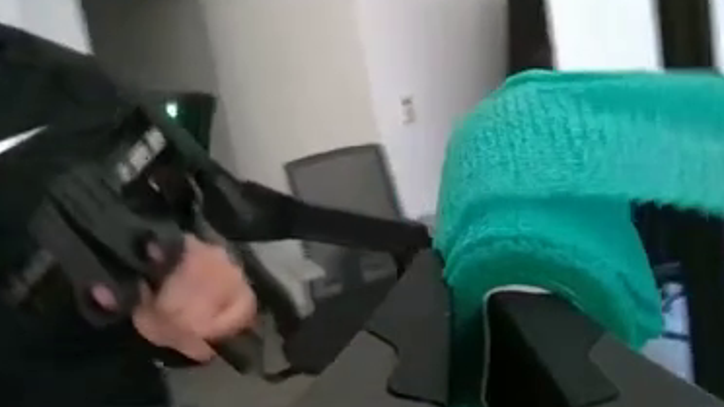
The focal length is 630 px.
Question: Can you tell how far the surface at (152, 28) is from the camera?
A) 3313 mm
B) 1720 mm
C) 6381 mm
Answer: A

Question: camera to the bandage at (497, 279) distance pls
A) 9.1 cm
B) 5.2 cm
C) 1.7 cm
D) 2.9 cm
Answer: A

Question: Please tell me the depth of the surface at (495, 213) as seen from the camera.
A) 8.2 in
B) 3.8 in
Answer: B

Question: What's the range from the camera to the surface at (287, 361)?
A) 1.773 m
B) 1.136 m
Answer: A

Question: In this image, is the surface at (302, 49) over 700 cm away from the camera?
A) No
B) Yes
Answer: A

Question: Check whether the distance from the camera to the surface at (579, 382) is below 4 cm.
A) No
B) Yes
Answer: A

